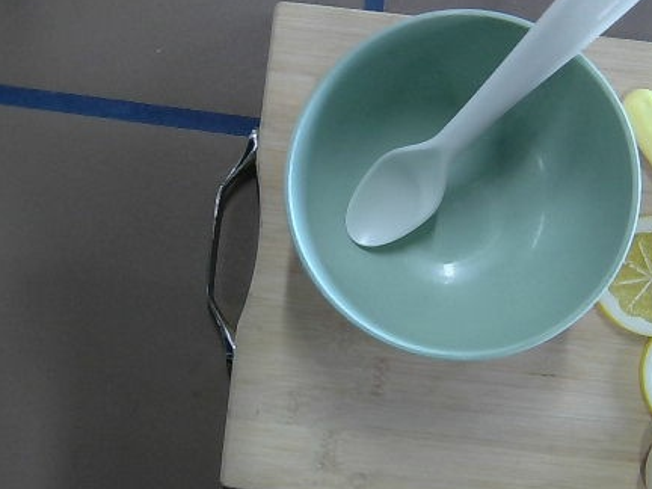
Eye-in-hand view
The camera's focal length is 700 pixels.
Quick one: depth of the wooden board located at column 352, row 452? 33.7 cm
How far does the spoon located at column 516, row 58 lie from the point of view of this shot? 27.2 cm
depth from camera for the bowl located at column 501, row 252 31.5 cm
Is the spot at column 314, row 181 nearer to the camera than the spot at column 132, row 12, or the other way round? the spot at column 314, row 181
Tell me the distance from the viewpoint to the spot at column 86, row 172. 35.9 cm
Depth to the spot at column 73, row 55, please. 36.3 cm
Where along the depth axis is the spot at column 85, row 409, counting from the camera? 35.2 cm
